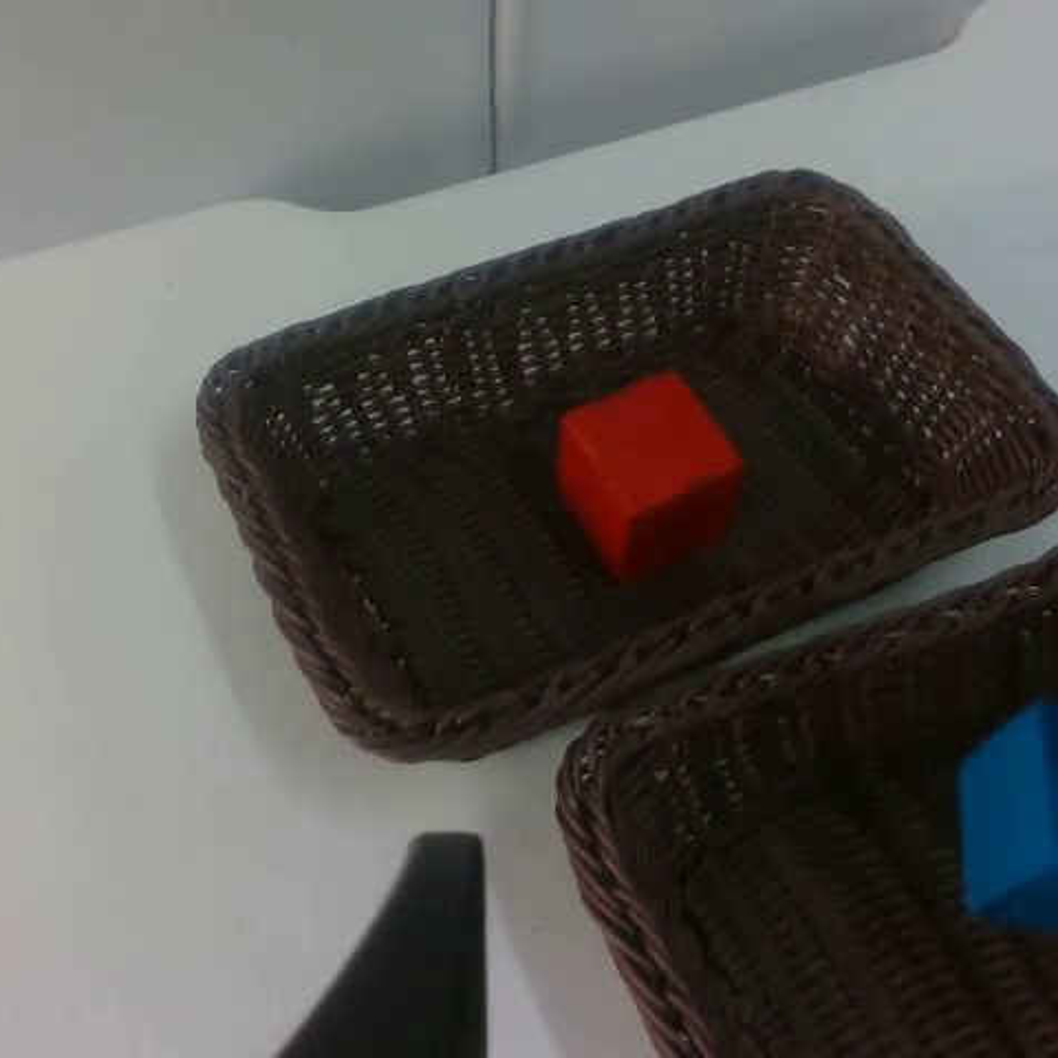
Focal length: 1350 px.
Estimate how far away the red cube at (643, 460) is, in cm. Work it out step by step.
Real size ≈ 6.8 cm
Edges: (611, 396), (690, 553)
Apparent size = sqrt((690 - 611)^2 + (553 - 396)^2) = 176 px
Distance = focal length * real size / apparent size = 1350 * 6.8 / 176 = 52.2 cm
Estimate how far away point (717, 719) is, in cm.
44.1
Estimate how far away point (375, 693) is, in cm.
42.9
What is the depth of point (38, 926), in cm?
45.8
